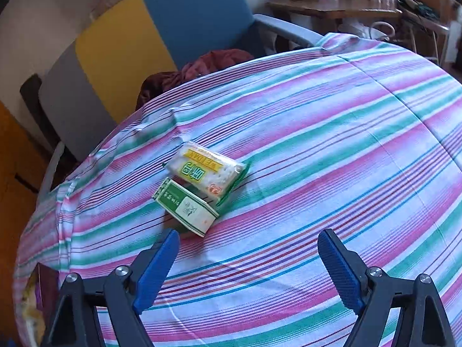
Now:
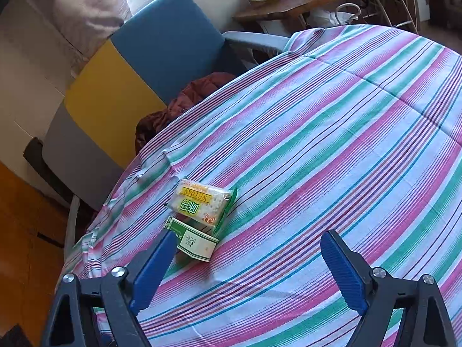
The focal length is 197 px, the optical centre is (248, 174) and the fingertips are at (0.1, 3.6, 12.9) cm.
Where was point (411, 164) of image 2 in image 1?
[425, 184]
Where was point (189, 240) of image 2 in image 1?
[188, 208]
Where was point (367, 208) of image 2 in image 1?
[382, 213]
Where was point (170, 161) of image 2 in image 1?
[176, 120]
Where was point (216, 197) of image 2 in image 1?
[226, 167]
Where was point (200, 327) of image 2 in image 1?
[179, 310]
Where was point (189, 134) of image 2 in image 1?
[203, 98]
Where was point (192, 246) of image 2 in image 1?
[190, 216]
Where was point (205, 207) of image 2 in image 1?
[212, 176]
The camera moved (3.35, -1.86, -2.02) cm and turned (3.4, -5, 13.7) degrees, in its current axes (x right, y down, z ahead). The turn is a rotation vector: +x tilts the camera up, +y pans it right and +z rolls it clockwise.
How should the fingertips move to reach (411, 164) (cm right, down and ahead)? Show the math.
Match in image 1: (425, 184)
Lens distortion: too large to triangulate
Depth by eye ≈ 15.1 cm
Right of the camera ≈ 16.9 cm
Down from the camera ≈ -1.0 cm
Offset = (right, down, depth) − fingertips = (16.9, -1.0, 15.1) − (0.1, 3.6, 12.9) = (16.8, -4.6, 2.2) cm
Between the fingers? no
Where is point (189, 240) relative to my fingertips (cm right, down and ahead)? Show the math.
Match in image 1: (188, 208)
Lens distortion: too large to triangulate
Depth by eye ≈ 20.0 cm
Right of the camera ≈ -6.4 cm
Down from the camera ≈ 7.2 cm
Offset = (right, down, depth) − fingertips = (-6.4, 7.2, 20.0) − (0.1, 3.6, 12.9) = (-6.5, 3.6, 7.1) cm
Between the fingers? no
